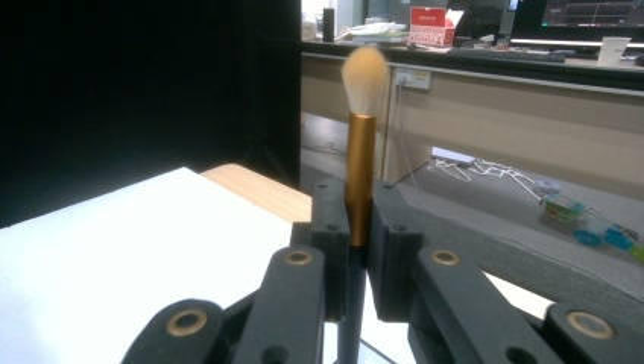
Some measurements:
- Estimate depth: the upright makeup brush near (x=359, y=152). (Unit: m)
- around 0.079 m
- Farther one, point (x=195, y=261) or point (x=266, y=40)?
- point (x=266, y=40)
- How far away from the viewer does point (x=536, y=114) sit? (Unit: m)
- around 1.279 m
